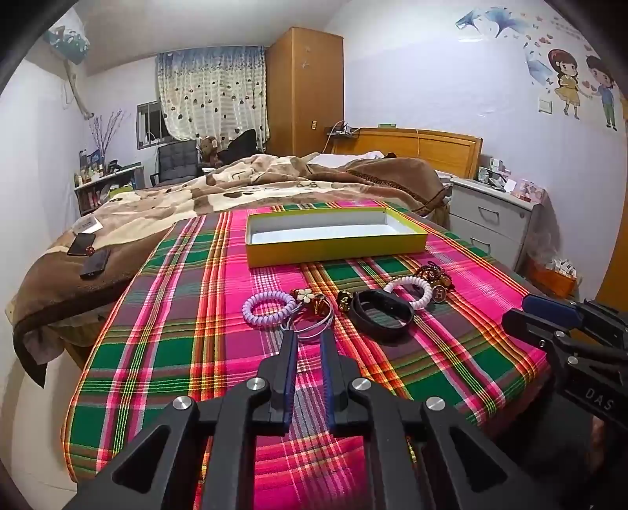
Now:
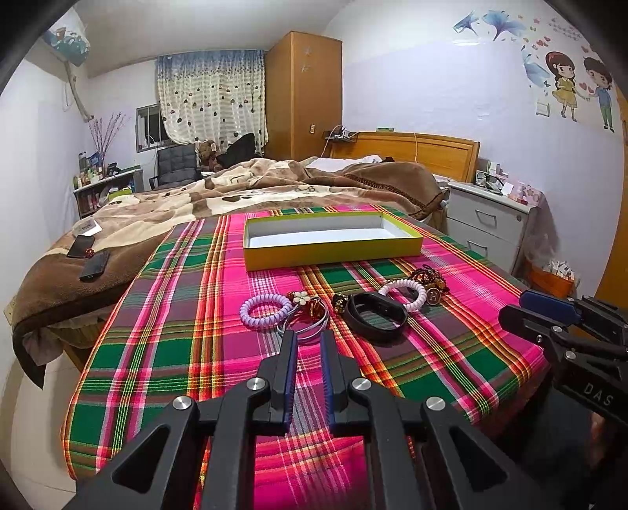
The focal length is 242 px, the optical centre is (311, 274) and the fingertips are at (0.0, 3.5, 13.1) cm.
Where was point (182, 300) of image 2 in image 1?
[183, 298]
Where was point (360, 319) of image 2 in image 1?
[365, 317]
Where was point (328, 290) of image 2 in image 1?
[332, 288]
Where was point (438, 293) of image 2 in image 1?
[444, 290]
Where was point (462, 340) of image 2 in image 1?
[468, 339]
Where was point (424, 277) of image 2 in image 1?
[429, 274]
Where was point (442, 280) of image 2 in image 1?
[447, 277]
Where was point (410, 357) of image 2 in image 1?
[417, 356]
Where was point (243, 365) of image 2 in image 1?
[246, 365]
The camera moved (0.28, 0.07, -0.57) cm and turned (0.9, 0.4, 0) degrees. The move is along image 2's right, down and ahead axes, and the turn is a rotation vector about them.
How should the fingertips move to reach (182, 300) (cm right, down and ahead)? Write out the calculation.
Match in image 1: (183, 298)
Lens distortion: too large to triangulate
Estimated depth ≈ 26.0 cm
Right of the camera ≈ -15.5 cm
Down from the camera ≈ 3.2 cm
Offset = (right, down, depth) − fingertips = (-15.5, 3.2, 26.0) − (0.0, 3.5, 13.1) = (-15.5, -0.3, 12.9) cm
Between the fingers? no
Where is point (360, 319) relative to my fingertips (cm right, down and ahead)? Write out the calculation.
Match in image 1: (365, 317)
Lens distortion: small
Without the rotation = (365, 317) rotated by (-0.9, -0.4, 0) degrees = (363, 321)
Parallax in x = 363 − 360 = 3 px, too small to triangulate
Estimated depth ≈ 21.9 cm
Right of the camera ≈ 4.6 cm
Down from the camera ≈ 4.2 cm
Offset = (right, down, depth) − fingertips = (4.6, 4.2, 21.9) − (0.0, 3.5, 13.1) = (4.6, 0.7, 8.8) cm
Between the fingers? no
